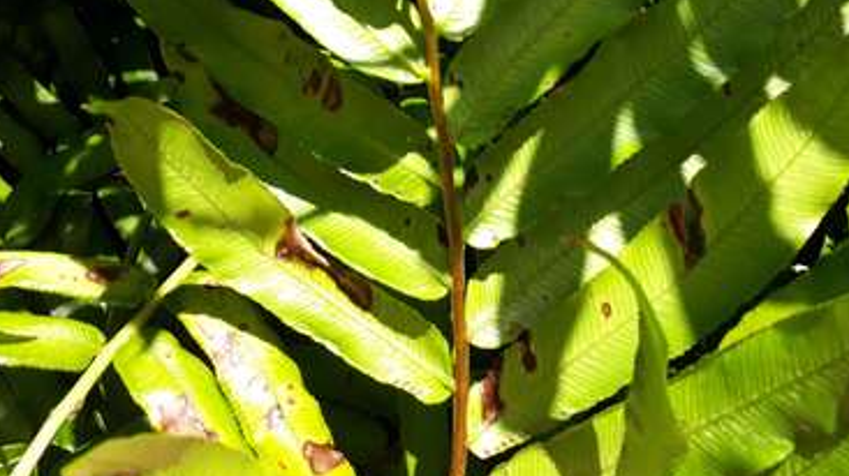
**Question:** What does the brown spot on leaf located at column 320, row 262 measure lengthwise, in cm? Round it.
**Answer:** 3 cm

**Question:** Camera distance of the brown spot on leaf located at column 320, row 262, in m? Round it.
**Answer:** 0.49 m

